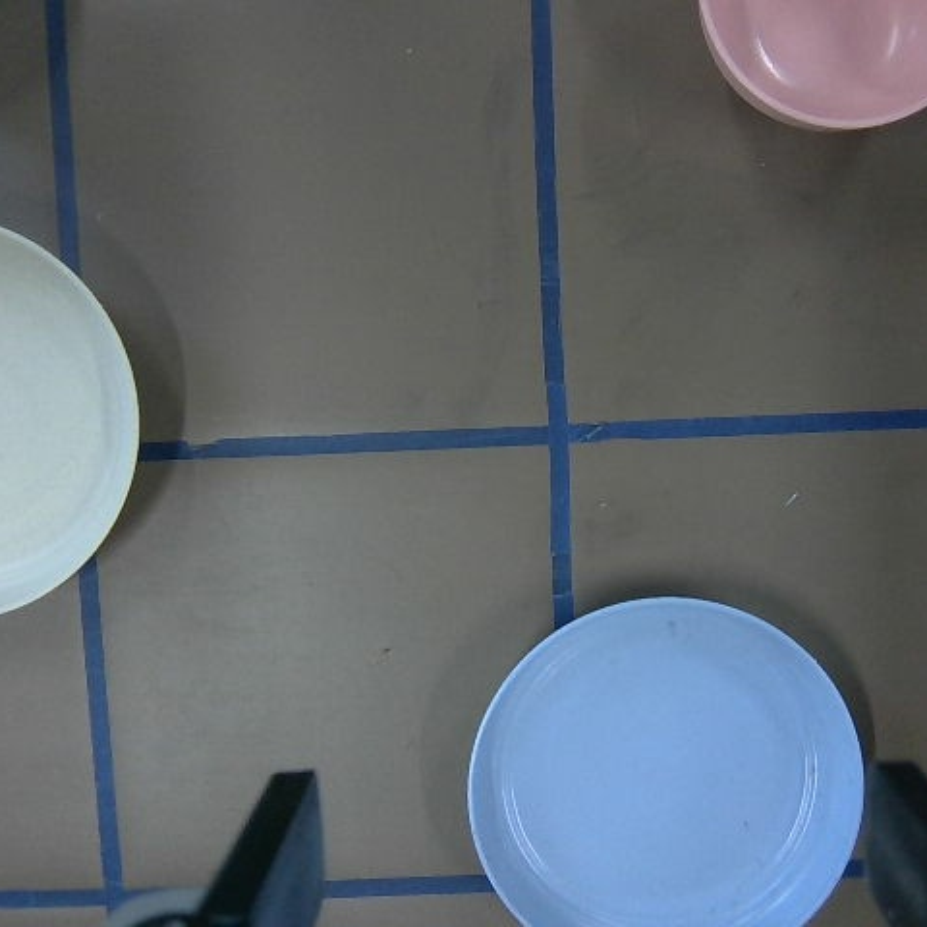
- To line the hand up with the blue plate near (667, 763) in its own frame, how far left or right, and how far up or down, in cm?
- Right by 6.4 cm; down by 13.5 cm
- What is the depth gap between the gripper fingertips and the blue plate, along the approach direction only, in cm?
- 30.2 cm
